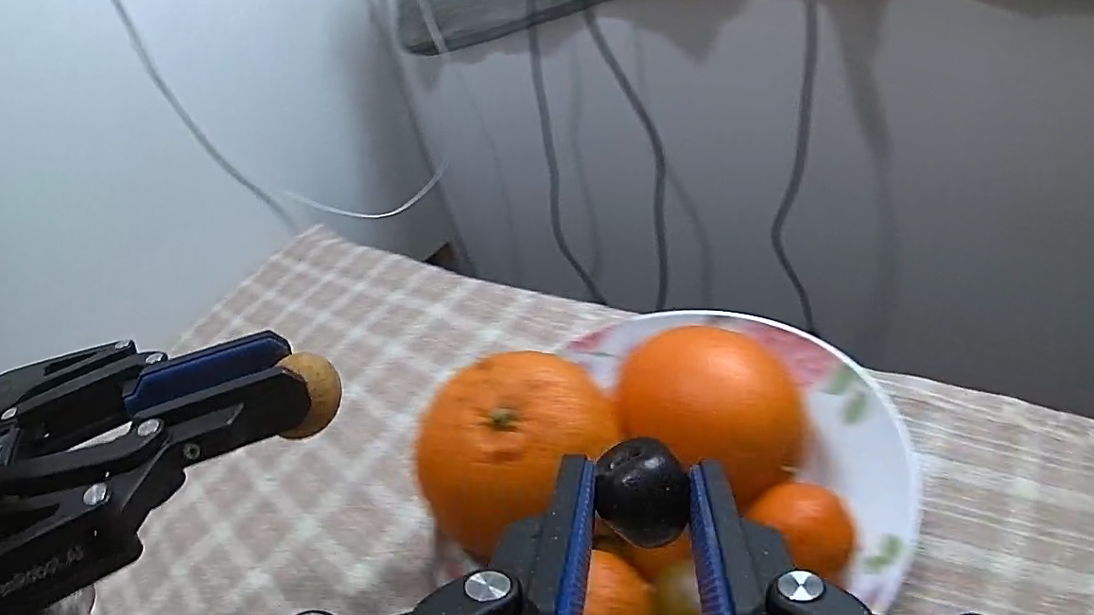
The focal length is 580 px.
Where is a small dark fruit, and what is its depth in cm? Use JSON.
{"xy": [642, 492], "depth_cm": 11.9}
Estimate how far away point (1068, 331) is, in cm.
35.9
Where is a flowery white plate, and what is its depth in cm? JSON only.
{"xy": [858, 454], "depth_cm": 20.6}
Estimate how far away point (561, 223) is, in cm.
58.8
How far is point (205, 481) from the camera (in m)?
0.280
